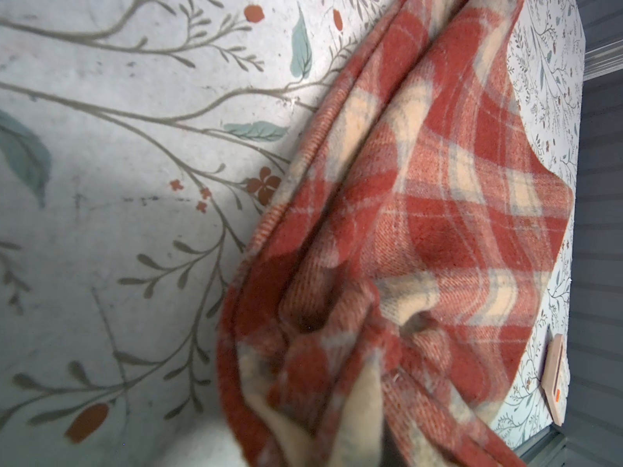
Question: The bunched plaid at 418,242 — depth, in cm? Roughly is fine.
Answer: 15

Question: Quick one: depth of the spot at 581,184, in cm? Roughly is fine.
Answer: 51

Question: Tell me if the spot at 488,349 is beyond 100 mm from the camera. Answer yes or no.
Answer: Yes

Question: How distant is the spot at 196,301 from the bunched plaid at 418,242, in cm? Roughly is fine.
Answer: 12

